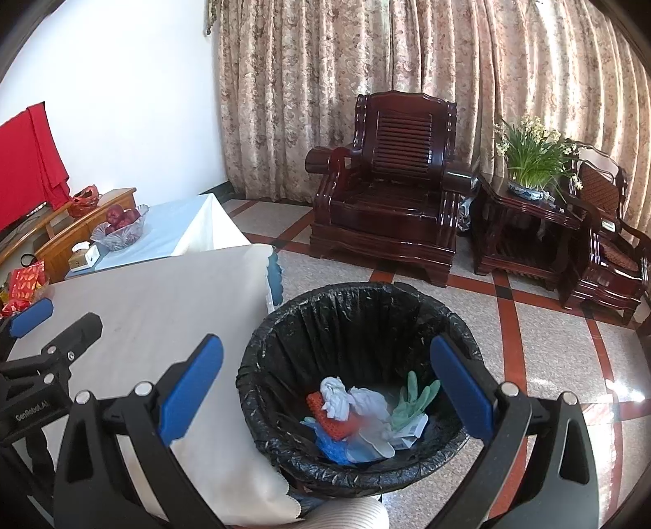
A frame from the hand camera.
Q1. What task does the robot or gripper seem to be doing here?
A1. It seems to be putting rubbish into a bin or picking it out.

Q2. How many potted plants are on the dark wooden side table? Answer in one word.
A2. One

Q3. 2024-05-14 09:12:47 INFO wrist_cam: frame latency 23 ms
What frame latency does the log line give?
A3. The log line gives a frame latency of 23 ms.

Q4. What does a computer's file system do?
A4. A file system organises how data is stored on a drive and found again.

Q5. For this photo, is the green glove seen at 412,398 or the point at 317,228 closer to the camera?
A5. green glove seen at 412,398

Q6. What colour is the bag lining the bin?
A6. The bag lining the bin is black.

